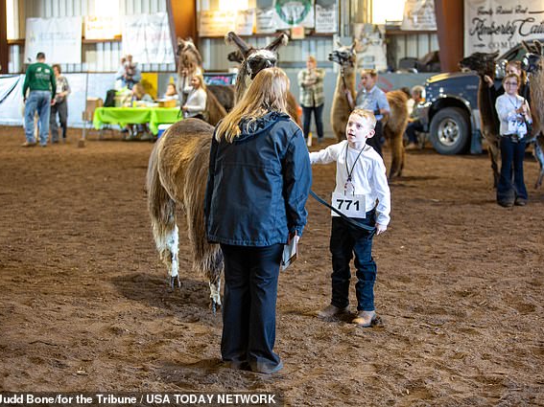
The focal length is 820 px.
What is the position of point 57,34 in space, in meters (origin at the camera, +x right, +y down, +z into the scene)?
(-7.52, -5.91, 28.77)

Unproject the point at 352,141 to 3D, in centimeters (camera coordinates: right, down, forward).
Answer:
(51, -39, 513)

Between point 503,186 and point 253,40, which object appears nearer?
point 503,186

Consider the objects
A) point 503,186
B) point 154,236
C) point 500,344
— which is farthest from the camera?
point 503,186

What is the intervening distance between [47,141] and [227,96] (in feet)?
22.6

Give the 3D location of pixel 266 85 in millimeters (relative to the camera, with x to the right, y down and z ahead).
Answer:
(-30, -615, 4267)

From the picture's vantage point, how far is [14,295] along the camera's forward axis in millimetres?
5958

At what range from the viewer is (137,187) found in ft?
39.5

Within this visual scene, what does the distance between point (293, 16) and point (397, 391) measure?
20.4 metres

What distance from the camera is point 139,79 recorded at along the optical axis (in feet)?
76.3

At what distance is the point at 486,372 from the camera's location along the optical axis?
14.5 feet

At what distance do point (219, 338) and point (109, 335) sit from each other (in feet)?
2.19

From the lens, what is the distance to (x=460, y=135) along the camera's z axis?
665 inches

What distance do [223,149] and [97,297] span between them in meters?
2.15

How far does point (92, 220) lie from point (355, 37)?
14592 mm

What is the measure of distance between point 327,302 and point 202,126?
164 cm

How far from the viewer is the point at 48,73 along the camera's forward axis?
1870 centimetres

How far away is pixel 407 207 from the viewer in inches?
408

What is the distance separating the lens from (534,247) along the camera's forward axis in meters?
7.88

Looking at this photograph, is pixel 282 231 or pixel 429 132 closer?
pixel 282 231

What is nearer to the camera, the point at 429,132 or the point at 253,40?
the point at 429,132

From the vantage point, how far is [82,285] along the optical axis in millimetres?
6315

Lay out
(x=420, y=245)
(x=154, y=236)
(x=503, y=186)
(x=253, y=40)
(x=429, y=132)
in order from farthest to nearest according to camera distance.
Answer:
(x=253, y=40)
(x=429, y=132)
(x=503, y=186)
(x=420, y=245)
(x=154, y=236)
